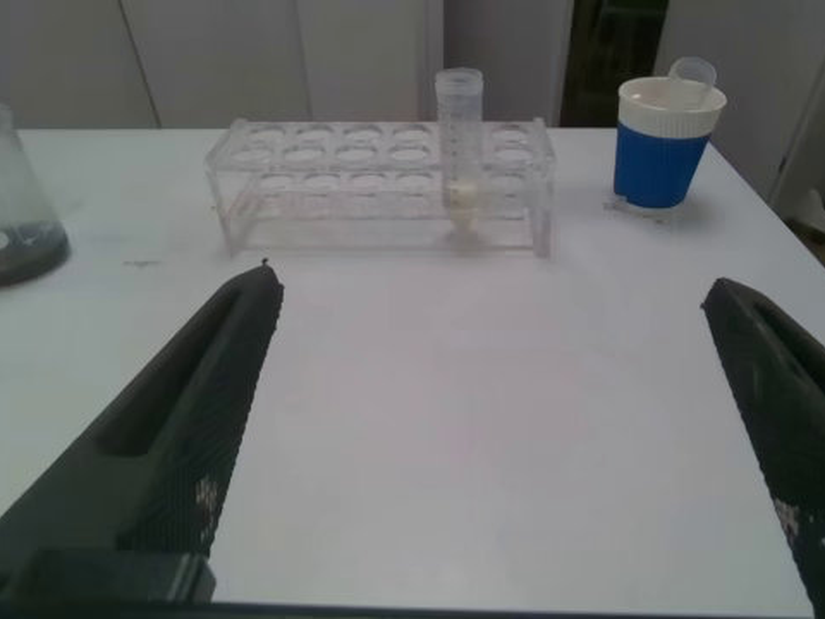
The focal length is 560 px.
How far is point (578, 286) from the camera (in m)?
0.38
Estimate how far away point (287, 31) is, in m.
1.25
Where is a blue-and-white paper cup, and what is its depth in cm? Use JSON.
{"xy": [666, 129], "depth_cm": 40.5}
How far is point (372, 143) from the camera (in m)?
0.42
